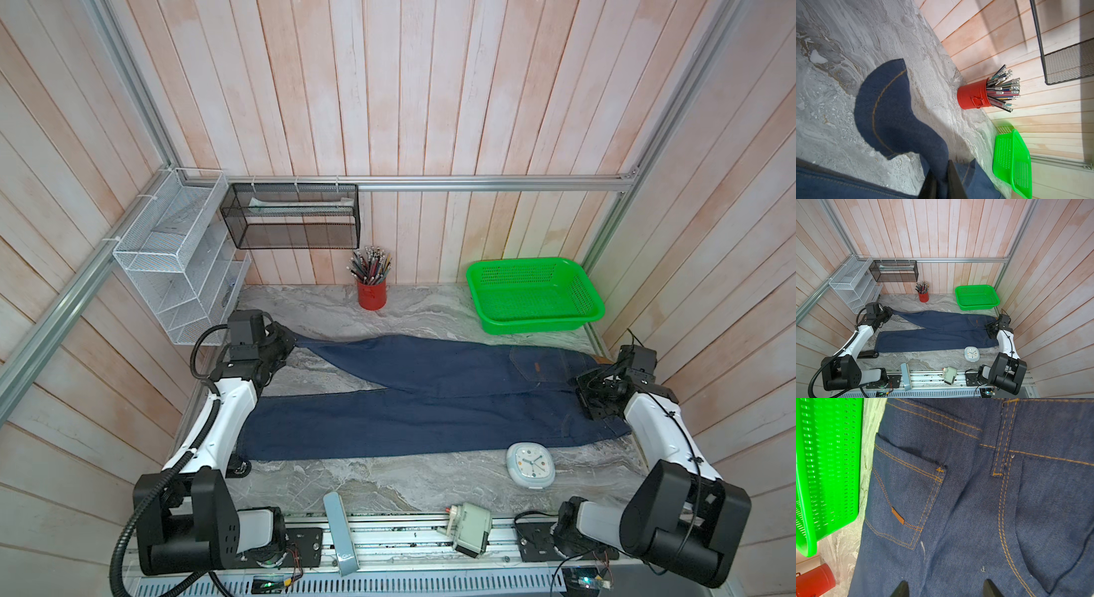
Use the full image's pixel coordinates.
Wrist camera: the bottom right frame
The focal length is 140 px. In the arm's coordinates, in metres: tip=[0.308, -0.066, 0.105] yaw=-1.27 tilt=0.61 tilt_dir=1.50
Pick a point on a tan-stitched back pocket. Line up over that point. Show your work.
Tan-stitched back pocket: at (906, 493)
Spot straight below the gripper: (980, 538)
Gap right in the image ≈ -0.098 m
Gap up in the image ≈ 0.042 m
Image right, in the arm's axes = (cos(yaw), sin(yaw)) = (cos(-1.27), sin(-1.27)) = (0.296, -0.955)
Image up, in the arm's axes = (-sin(yaw), cos(yaw)) = (0.955, 0.296)
Move = gap right * image right + gap up * image up = -0.098 * (0.296, -0.955) + 0.042 * (0.955, 0.296) = (0.011, 0.106) m
Goal = tip + move = (0.308, -0.066) + (0.011, 0.106) = (0.319, 0.040) m
Distance to move = sqrt(0.011^2 + 0.106^2) = 0.107 m
Lined up already (within 0.02 m)? 0.107 >= 0.02, so no
